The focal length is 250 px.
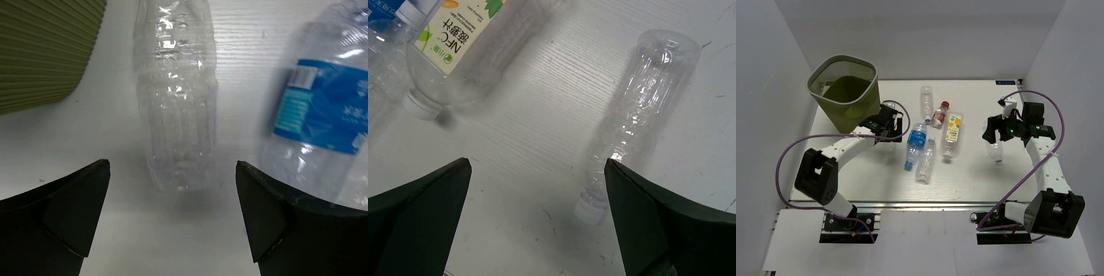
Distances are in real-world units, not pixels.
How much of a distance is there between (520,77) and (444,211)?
0.228 m

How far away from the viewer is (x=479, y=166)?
0.326 m

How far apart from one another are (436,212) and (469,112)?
0.773 ft

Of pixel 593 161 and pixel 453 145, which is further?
pixel 453 145

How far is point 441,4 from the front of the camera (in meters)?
0.239

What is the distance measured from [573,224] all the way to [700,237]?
26.7cm

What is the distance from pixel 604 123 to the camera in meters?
0.302

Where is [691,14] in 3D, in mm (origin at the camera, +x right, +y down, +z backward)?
(158, -141, -284)

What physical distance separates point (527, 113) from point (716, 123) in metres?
0.220

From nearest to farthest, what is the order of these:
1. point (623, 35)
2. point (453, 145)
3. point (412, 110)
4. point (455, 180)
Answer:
point (455, 180) < point (412, 110) < point (623, 35) < point (453, 145)

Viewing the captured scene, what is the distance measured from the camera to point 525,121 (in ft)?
1.034

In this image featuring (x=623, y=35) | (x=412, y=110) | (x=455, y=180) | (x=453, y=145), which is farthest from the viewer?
(x=453, y=145)

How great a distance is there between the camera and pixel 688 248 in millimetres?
65

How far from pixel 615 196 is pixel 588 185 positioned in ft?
0.587

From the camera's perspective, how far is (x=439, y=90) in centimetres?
25.9

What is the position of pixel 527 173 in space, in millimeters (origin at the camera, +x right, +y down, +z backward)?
(-31, 45, -318)

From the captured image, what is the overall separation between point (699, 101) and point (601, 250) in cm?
21.1

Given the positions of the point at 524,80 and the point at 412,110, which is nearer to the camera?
the point at 412,110

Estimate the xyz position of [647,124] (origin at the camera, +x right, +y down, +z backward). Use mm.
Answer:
(112, -16, -295)

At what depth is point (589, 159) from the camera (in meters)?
0.306

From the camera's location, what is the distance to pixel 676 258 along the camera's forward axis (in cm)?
7.1

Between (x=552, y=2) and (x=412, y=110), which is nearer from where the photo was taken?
(x=412, y=110)

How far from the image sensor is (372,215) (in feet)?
0.223
